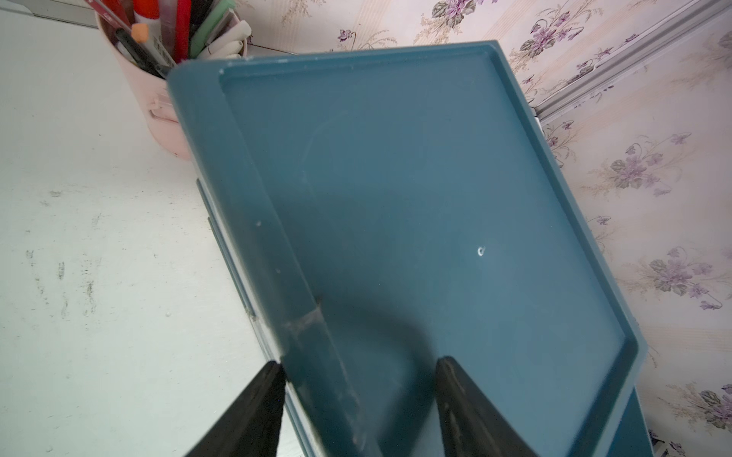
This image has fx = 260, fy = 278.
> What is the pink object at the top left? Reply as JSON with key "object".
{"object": "pen cup"}
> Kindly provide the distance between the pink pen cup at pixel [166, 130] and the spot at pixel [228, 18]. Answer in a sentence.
Going straight from the pink pen cup at pixel [166, 130] to the spot at pixel [228, 18] covers 10.7 centimetres.
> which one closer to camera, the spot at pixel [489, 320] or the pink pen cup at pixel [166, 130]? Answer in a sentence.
Out of the spot at pixel [489, 320] and the pink pen cup at pixel [166, 130], closest to the camera is the spot at pixel [489, 320].
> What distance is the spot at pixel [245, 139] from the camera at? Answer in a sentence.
The spot at pixel [245, 139] is at a depth of 8.6 centimetres.
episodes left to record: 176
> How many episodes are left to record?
176 episodes
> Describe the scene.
A large blue, flat object with a raised rim fills the middle of the view, with two dark gripper fingers in front of it at the bottom. Behind it, a cup of pens and markers stands on a scuffed white surface. The wall is covered in pale wallpaper with purple flowers.
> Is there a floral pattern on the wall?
Yes, the wall has a pattern of purple flowers.
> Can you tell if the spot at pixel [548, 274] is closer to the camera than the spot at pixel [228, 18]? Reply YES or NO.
YES
